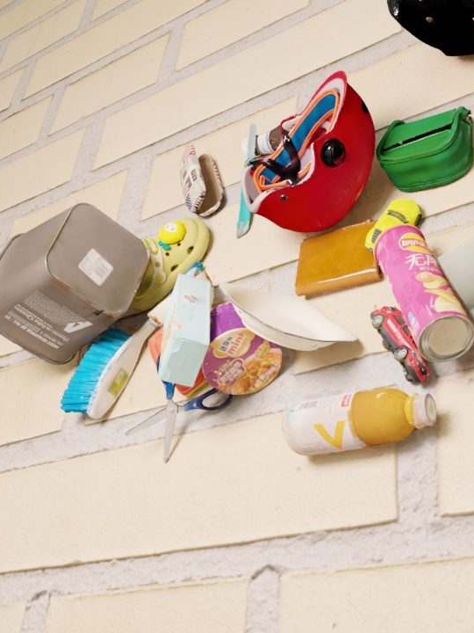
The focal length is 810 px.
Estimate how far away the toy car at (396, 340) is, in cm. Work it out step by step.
Opposite edges: (380, 307), (423, 383)
Physical span ~ 10.9 cm
Span in the image = sqrt((423 - 380)**2 + (383 - 307)**2) = 87 px
Distance = focal length * physical span / span in the image = 810 * 10.9 / 87 = 101.5 cm
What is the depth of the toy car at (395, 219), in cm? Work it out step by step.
Opposite edges: (364, 244), (421, 208)
Physical span ~ 9.3 cm
Span in the image = sqrt((421 - 364)**2 + (244 - 208)**2) = 67 px
Distance = focal length * physical span / span in the image = 810 * 9.3 / 67 = 112.4 cm
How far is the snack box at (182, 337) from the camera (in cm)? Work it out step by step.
Opposite edges: (191, 273), (179, 385)
Physical span ~ 15.5 cm
Span in the image = sqrt((191 - 179)**2 + (385 - 273)**2) = 113 px
Distance = focal length * physical span / span in the image = 810 * 15.5 / 113 = 111.1 cm
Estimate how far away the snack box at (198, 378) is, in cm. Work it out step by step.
Opposite edges: (149, 337), (199, 393)
Physical span ~ 11.3 cm
Span in the image = sqrt((199 - 149)**2 + (393 - 337)**2) = 75 px
Distance = focal length * physical span / span in the image = 810 * 11.3 / 75 = 122.0 cm
